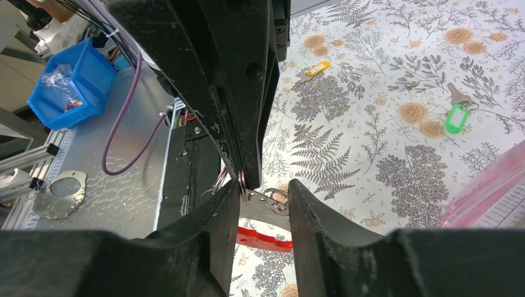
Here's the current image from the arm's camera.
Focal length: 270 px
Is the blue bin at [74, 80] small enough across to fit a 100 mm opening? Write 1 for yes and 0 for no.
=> 0
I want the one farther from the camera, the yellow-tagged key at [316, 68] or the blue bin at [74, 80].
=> blue bin
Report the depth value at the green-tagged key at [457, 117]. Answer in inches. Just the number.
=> 15.1
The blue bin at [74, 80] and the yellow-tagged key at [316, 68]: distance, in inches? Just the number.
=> 24.0
